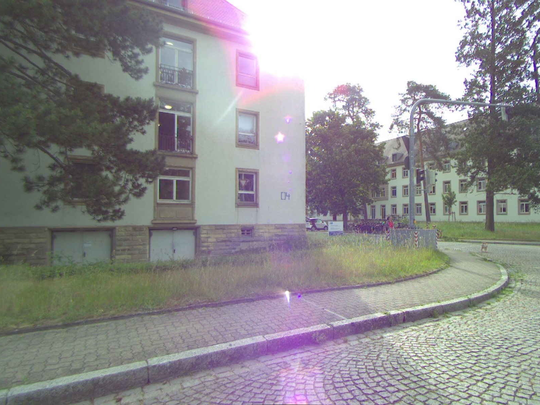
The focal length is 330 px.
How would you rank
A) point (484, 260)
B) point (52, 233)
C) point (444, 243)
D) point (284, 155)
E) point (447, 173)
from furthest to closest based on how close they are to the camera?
point (447, 173)
point (284, 155)
point (444, 243)
point (52, 233)
point (484, 260)

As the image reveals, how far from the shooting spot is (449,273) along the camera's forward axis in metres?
8.39

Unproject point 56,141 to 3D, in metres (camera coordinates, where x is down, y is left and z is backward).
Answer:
(-1.44, 5.27, -8.57)

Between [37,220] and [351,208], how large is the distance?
27166 mm

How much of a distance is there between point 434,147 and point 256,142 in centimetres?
3703

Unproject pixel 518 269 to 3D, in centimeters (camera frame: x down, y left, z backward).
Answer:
(200, -774, -986)

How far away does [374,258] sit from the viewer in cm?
856

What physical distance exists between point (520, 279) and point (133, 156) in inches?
493

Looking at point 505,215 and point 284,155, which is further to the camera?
point 505,215

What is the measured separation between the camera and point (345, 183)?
33328 millimetres

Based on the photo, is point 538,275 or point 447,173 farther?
point 447,173

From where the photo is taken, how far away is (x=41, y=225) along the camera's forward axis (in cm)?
1560

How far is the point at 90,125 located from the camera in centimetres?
857

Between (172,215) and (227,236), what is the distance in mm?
3273

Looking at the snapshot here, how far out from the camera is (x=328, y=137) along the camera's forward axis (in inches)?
1370

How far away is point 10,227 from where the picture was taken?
15129mm

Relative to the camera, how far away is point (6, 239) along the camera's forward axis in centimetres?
1503

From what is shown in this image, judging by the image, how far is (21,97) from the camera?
7951 mm

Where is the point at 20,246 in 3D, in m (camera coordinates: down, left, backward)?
(1.85, 10.89, -15.24)

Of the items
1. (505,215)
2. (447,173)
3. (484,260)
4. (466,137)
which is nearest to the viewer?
(484,260)

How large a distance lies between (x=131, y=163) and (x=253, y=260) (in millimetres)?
5407

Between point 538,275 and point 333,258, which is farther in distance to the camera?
point 538,275

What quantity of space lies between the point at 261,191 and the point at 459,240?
12.6 m
